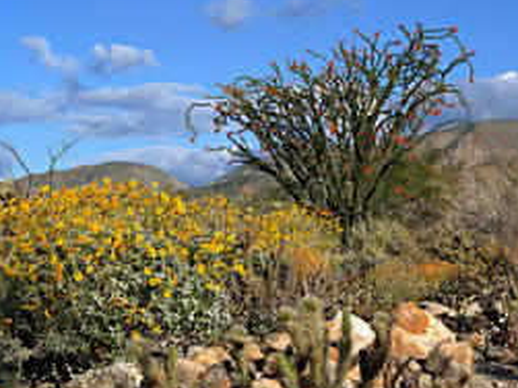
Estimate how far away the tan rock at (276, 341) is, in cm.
596.1
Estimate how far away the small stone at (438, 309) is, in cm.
689.1
